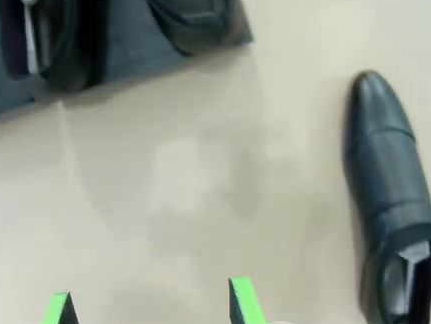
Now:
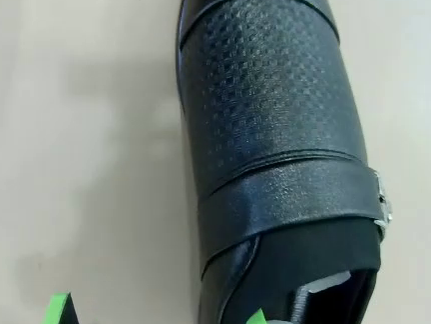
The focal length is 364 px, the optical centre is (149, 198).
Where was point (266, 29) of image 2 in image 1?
[383, 149]
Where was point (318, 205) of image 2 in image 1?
[408, 222]
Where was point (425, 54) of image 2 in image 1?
out of view
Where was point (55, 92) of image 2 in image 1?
[287, 183]
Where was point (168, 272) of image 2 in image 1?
[344, 271]
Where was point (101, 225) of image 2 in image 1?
[311, 248]
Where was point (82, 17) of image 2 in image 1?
[296, 144]
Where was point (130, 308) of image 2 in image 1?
[325, 293]
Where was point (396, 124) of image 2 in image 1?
out of view
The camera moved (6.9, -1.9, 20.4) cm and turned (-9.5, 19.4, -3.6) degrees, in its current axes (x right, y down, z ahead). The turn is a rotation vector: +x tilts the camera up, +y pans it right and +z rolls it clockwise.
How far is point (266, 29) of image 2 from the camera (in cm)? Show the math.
Same point in image 1: (383, 149)
Lens distortion: too large to triangulate
Estimated depth: about 13.2 cm
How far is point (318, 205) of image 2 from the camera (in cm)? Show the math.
Same point in image 1: (408, 222)
Lens distortion: too large to triangulate
Estimated depth: about 11.3 cm
